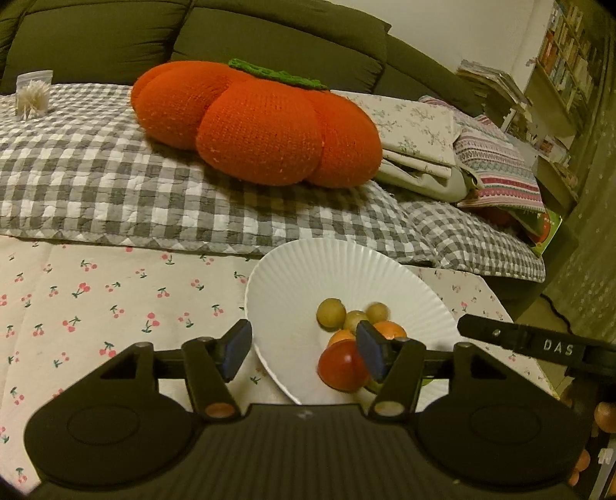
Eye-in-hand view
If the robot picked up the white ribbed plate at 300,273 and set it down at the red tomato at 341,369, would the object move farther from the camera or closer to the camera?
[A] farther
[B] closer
B
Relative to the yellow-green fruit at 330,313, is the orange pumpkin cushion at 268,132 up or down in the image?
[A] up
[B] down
A
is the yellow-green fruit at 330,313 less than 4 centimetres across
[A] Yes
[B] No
A
